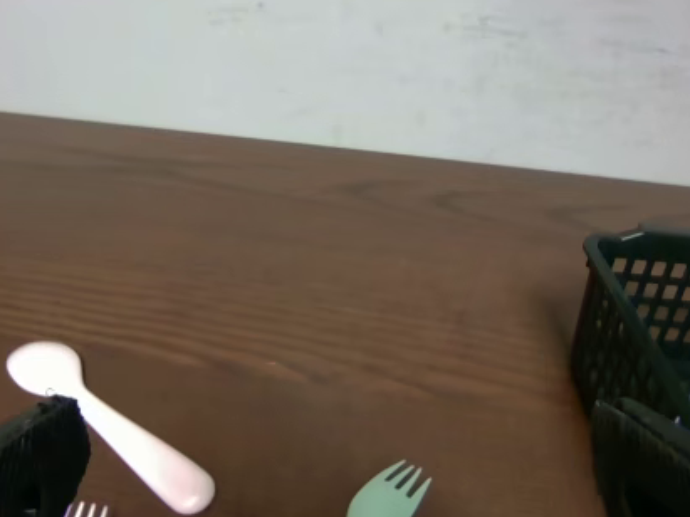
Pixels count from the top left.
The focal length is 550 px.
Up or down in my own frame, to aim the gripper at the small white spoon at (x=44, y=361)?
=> In the gripper's frame, the vertical direction toward the small white spoon at (x=44, y=361) is down.
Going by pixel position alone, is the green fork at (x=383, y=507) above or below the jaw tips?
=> The green fork at (x=383, y=507) appears below the jaw tips in the camera image.
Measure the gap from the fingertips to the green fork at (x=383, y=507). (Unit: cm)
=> The green fork at (x=383, y=507) lies roughly 17.8 centimetres from the fingertips.
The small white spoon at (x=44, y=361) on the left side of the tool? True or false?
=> true
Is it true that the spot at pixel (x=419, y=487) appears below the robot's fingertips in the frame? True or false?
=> True.
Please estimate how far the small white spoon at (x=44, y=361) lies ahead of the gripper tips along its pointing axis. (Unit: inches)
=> In the gripper's forward direction, the gap from the tips to the small white spoon at (x=44, y=361) measures 7.1 inches.
